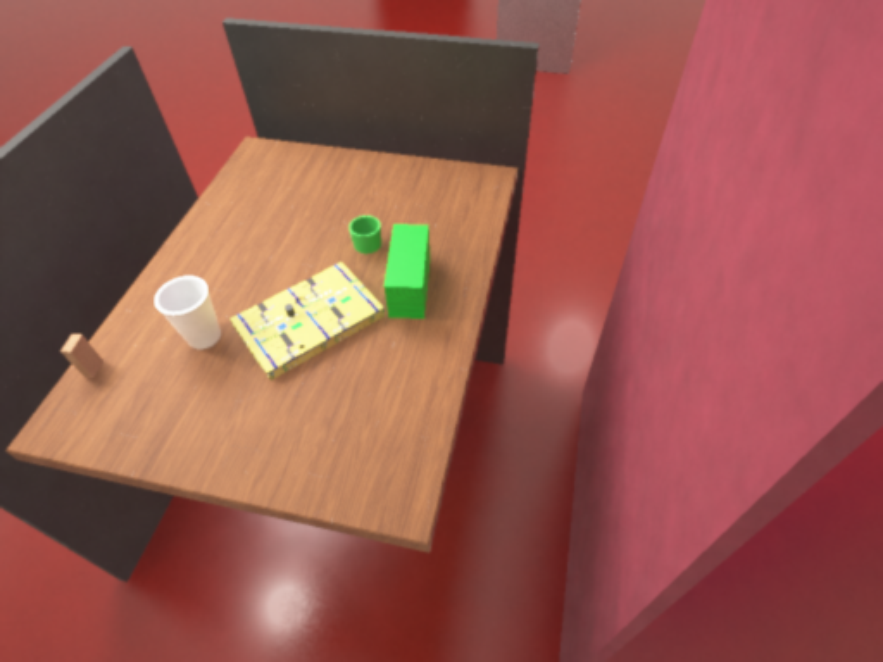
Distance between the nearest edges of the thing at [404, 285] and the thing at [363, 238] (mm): 36
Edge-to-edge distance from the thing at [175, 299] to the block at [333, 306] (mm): 18
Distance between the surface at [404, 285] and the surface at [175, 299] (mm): 334
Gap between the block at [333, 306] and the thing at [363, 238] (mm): 47
